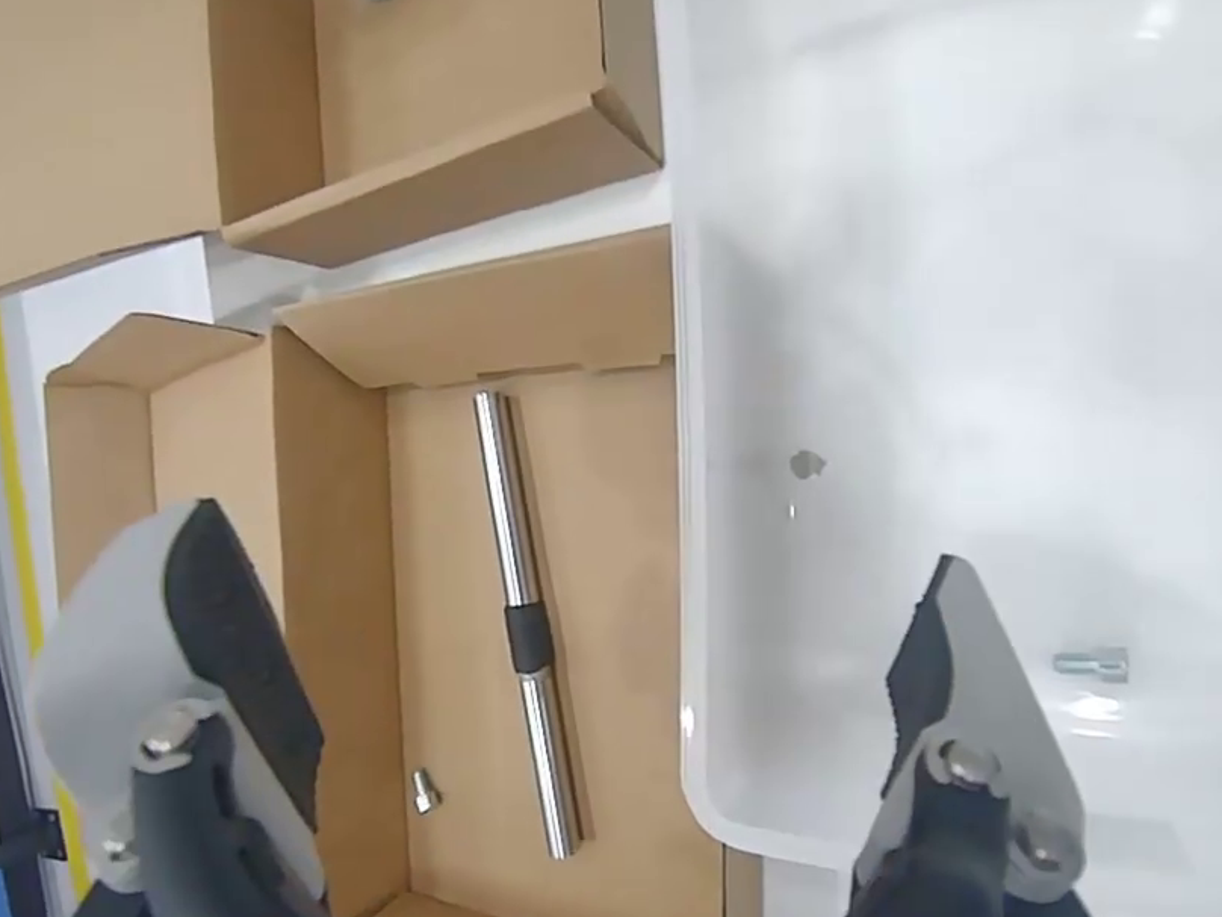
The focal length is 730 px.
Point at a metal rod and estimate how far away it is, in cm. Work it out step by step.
Location: (528, 633)
Endpoints: (493, 392), (562, 859)
Size in the image = sqrt((562 - 493)**2 + (859 - 392)**2) = 472 px
True size ~ 23.3 cm
Distance = focal length * true size / size in the image = 730 * 23.3 / 472 = 36.0 cm
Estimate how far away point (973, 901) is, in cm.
6.9
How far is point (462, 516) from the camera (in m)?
0.379
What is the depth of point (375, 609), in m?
0.408
